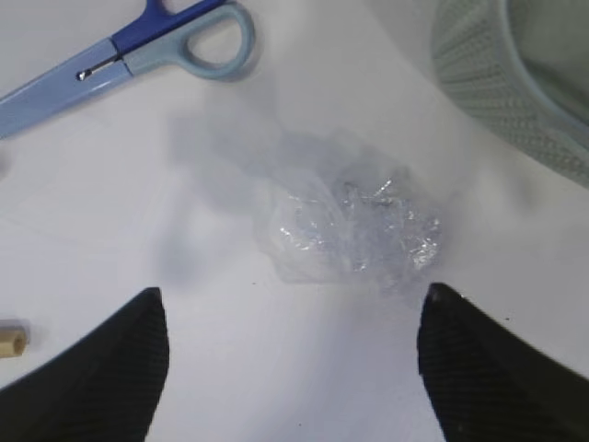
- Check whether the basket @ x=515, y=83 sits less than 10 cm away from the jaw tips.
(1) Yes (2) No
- 1
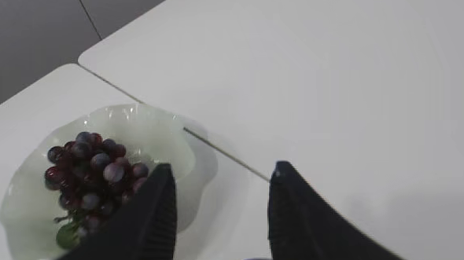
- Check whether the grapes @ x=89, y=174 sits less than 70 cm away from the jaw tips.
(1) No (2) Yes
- 2
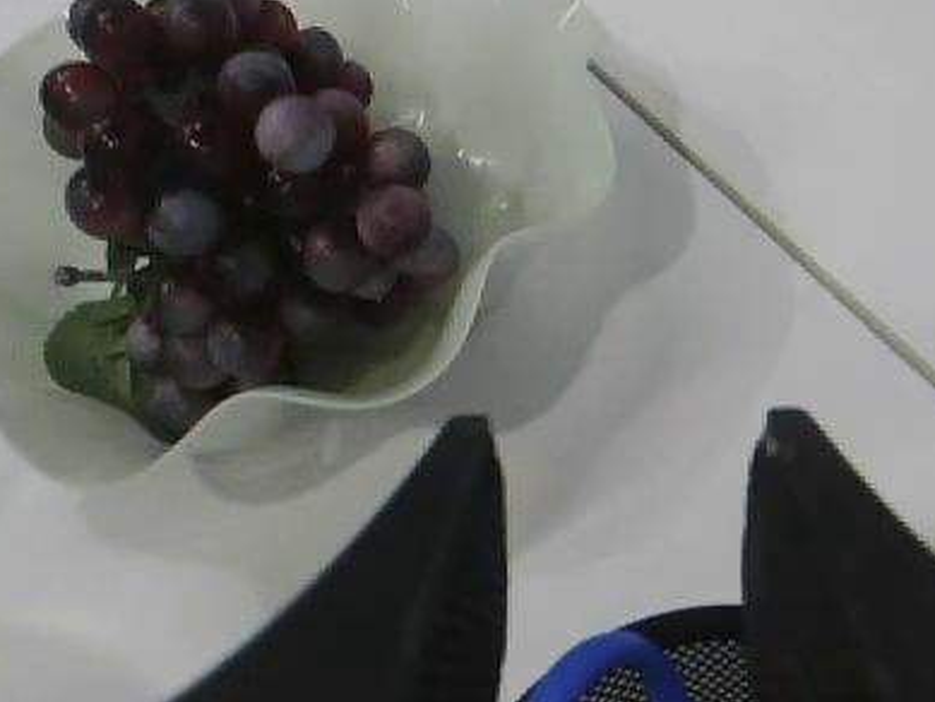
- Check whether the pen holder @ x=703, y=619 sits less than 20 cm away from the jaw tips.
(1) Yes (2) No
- 1
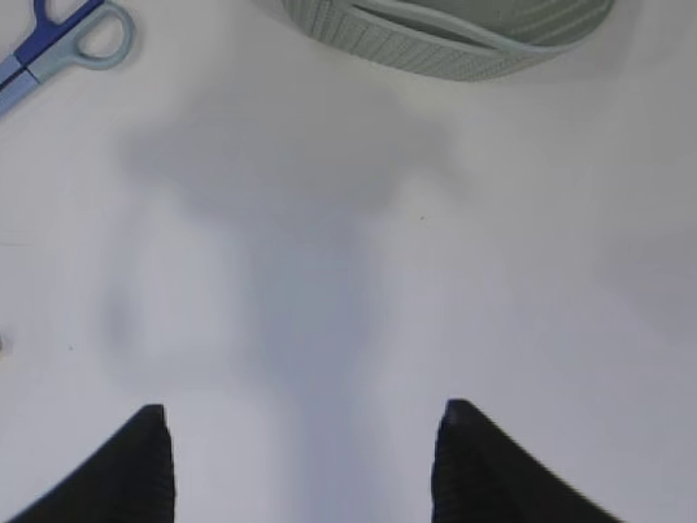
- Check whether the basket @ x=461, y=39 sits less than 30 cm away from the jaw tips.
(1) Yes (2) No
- 1
